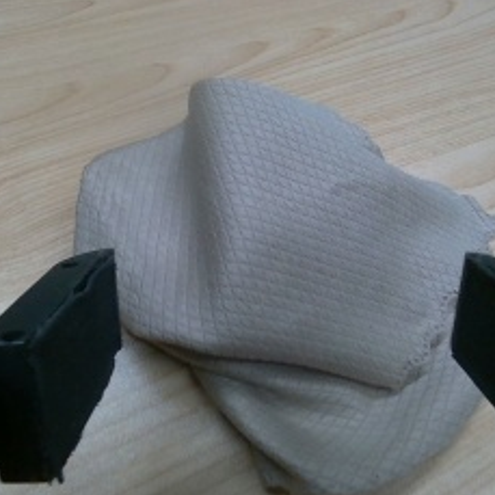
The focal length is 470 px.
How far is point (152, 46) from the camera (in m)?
0.22
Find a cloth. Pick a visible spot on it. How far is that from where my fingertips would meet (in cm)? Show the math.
Where the fingertips would meet: at (280, 284), depth ≈ 11.4 cm
Cloth: at (290, 286), depth ≈ 12.6 cm
Forward = object depth - fingertip depth = 12.6 - 11.4 = 1.2 cm
Right of the fingertips ≈ 0.4 cm
Down from the fingertips ≈ 0.1 cm
Distance = sqrt(forward^2 + right^2 + down^2) = sqrt(1.2^2 + 0.4^2 + 0.1^2) = 1.3 cm
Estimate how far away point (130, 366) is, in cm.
13.8
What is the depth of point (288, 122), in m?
0.14
